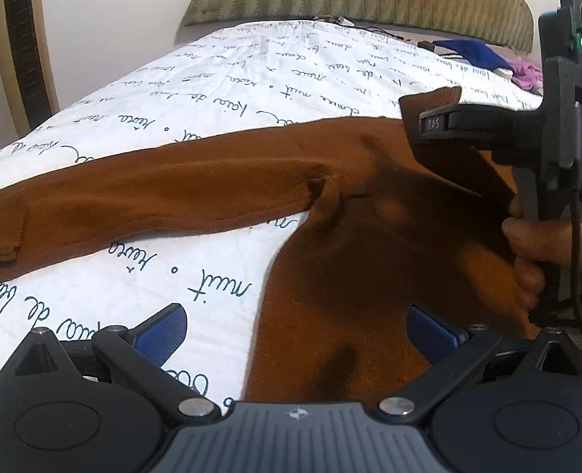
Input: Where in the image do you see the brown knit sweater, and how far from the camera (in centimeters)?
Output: (370,241), 23 cm
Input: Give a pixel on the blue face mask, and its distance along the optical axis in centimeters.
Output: I can't tell, because I don't see any blue face mask.
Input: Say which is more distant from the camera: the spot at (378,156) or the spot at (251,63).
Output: The spot at (251,63) sits farther back.
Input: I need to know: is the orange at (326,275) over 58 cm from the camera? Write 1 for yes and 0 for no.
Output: I can't spot any orange.
